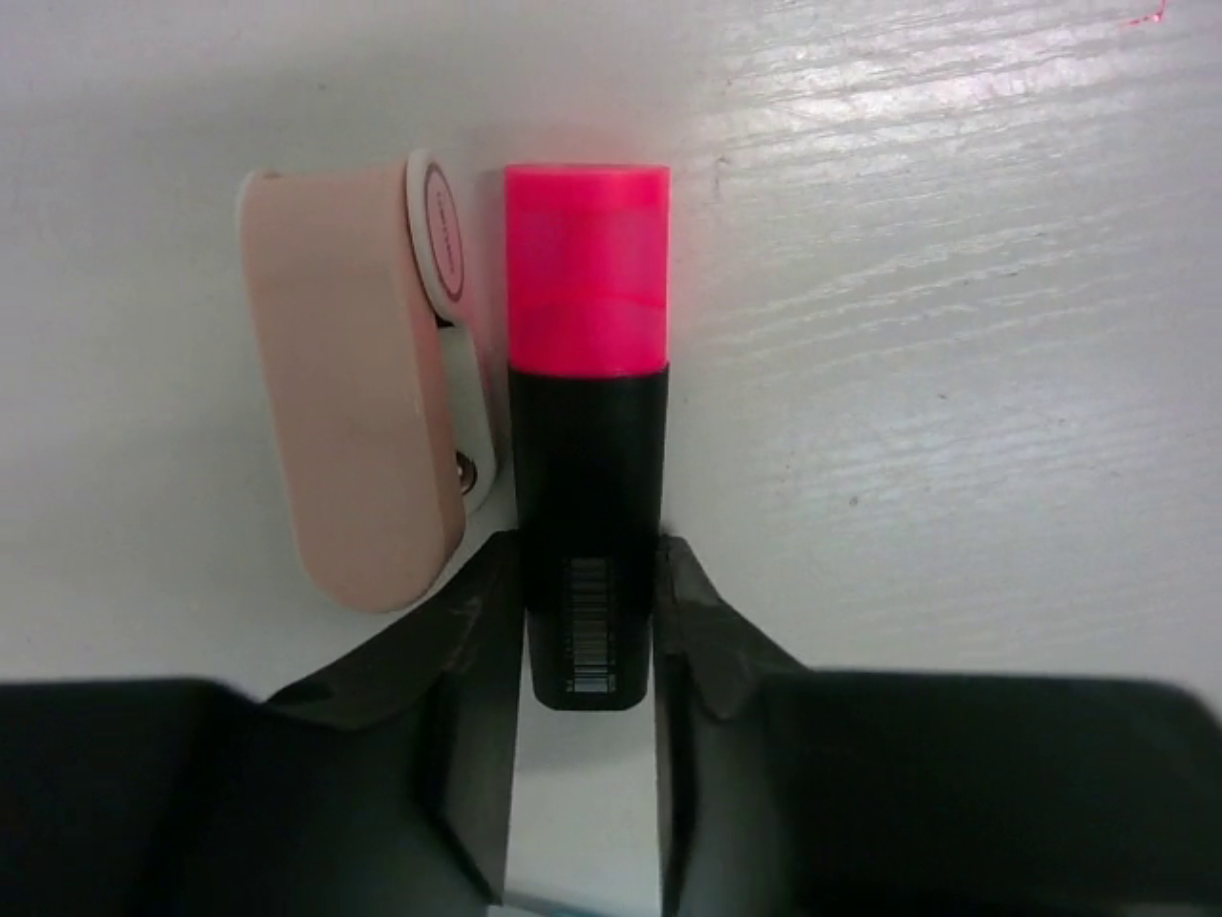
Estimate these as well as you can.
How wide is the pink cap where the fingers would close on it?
2.5 cm.

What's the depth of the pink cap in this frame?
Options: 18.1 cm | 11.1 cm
11.1 cm

